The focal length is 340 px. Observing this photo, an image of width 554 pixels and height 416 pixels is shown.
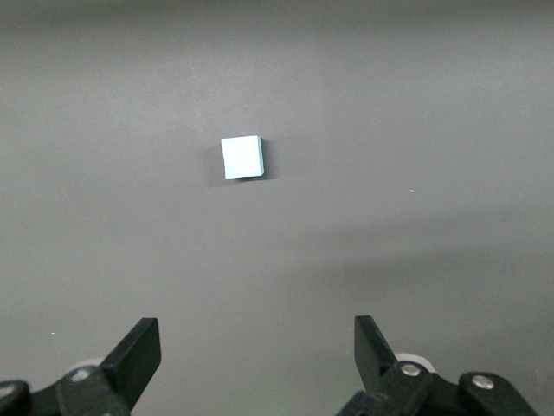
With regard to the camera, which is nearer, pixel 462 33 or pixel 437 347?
pixel 462 33

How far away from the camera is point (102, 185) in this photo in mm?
596

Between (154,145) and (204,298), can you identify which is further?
(204,298)

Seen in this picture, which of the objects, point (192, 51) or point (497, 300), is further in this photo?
point (497, 300)

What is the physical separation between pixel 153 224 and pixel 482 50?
0.63 metres

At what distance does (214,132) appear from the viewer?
1.890 ft

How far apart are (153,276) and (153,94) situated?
0.33m

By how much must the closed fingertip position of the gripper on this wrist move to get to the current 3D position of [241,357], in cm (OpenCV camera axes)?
(-6.2, 21.8, 47.9)

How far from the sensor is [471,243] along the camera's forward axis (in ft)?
1.95

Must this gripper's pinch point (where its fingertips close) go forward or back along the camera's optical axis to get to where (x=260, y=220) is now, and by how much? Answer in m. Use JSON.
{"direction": "forward", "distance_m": 0.435}

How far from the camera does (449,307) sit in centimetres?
61.5

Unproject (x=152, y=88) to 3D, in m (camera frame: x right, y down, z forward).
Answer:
(-0.216, -0.209, 0.567)

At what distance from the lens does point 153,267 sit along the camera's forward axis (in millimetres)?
618

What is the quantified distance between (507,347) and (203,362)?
57.7 cm

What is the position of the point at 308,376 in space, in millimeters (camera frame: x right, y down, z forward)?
(56, 318, 646)

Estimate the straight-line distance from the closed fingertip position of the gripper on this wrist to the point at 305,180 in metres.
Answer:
0.44

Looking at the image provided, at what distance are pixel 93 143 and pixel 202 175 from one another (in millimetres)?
198

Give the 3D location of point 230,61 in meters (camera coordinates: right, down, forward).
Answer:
(-0.082, -0.251, 0.556)

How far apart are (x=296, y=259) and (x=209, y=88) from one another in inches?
13.09

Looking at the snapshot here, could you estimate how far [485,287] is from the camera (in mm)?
608

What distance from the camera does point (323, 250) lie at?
1.984ft

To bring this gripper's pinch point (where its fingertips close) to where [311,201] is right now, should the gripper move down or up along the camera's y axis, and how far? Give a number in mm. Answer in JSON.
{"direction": "up", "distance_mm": 80}

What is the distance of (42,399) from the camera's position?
10.3cm

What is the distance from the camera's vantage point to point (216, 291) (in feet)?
2.04

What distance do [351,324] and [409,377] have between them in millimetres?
556
